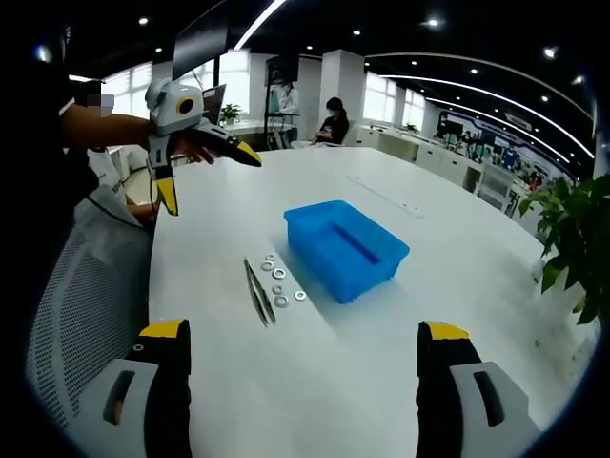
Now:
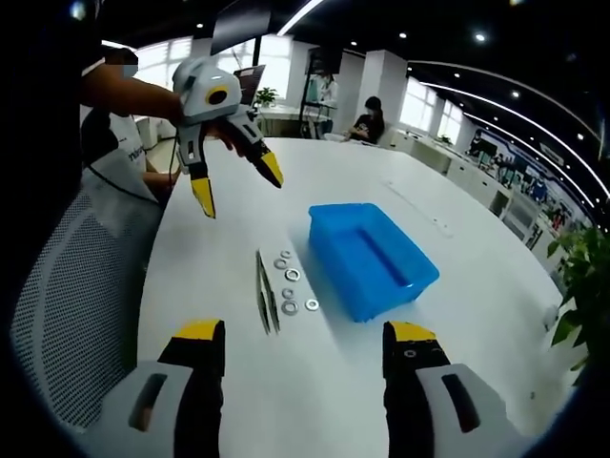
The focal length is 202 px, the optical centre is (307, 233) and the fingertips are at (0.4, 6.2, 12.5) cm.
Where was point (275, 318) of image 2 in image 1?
[270, 312]
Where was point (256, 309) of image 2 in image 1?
[252, 306]
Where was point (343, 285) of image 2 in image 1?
[324, 274]
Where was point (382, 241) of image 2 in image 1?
[355, 232]
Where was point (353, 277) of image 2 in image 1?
[330, 264]
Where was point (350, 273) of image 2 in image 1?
[327, 261]
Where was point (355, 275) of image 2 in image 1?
[331, 262]
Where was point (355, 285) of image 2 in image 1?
[336, 273]
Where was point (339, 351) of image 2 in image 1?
[330, 332]
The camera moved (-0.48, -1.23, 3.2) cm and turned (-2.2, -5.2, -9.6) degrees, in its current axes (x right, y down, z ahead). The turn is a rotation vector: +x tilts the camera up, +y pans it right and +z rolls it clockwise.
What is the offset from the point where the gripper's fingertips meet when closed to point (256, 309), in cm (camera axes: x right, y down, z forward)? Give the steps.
Same point in image 1: (252, 306)
Lens distortion: small
Corrected for the turn = (252, 306) rotated by (2.2, 5.2, 9.6) degrees = (261, 288)
Disparity in y = 288 − 309 = -21 px
Pixels from centre = 288 − 233 = 55 px
Depth = (focal length × move down − pixels from centre × move ahead) ÷ disparity = (202 × (-1.23) − 55 × 3.2) ÷ (-21) = (-248.46 − 176) ÷ (-21) = -424.46 ÷ (-21) = 20.2 cm
Right of the camera ≈ -5.4 cm
Down from the camera ≈ 8.2 cm
From the fingertips = (right, down, depth) − fingertips = (-5.4, 8.2, 20.2) − (0.4, 6.2, 12.5) = (-5.8, 2.0, 7.7) cm
Is that point where the fingertips would close? no
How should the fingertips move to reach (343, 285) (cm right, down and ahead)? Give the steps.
Same point in image 1: (324, 274)
Lens distortion: too large to triangulate
Depth ≈ 22.2 cm
Right of the camera ≈ 4.1 cm
Down from the camera ≈ 5.9 cm
From the fingertips = (right, down, depth) − fingertips = (4.1, 5.9, 22.2) − (0.4, 6.2, 12.5) = (3.7, -0.3, 9.7) cm
Is that point where the fingertips would close? no
